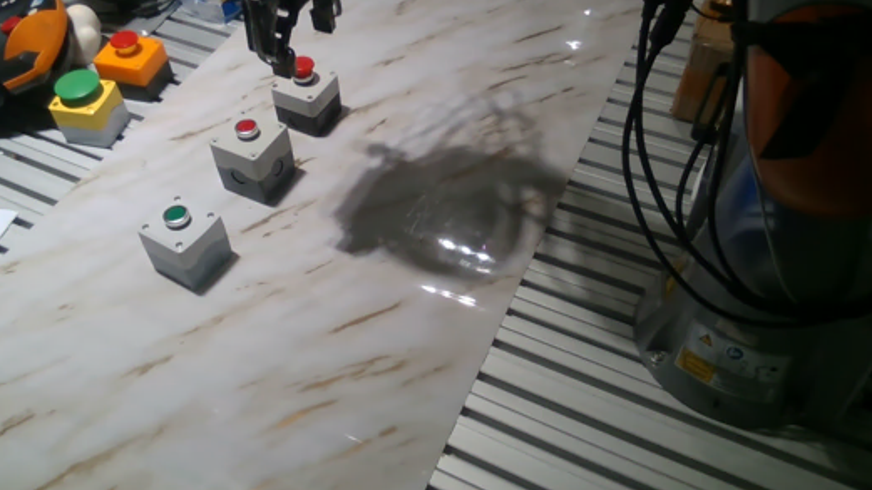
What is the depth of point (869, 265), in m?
0.661
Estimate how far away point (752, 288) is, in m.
0.666
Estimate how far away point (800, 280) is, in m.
0.653
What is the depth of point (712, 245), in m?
0.692
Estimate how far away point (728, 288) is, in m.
0.680
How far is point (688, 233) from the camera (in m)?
0.723
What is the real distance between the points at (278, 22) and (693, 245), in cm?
45.7
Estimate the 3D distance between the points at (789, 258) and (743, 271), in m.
0.037
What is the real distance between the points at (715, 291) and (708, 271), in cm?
1.9
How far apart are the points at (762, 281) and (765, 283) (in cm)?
0.3
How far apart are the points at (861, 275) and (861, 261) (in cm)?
1.2
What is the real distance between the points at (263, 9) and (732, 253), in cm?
48.4
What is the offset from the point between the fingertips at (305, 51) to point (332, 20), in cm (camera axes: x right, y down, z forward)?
2.8, -3.6, 1.1
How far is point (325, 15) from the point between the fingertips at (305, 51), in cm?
4.7
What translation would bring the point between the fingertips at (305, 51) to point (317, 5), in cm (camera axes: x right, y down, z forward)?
1.2, -5.1, 0.4
